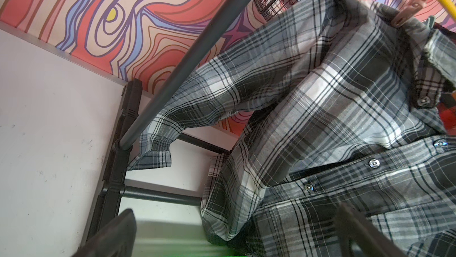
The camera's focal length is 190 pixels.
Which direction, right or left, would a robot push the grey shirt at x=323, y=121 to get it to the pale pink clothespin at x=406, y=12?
right

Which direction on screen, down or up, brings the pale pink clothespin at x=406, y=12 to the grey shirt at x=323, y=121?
down

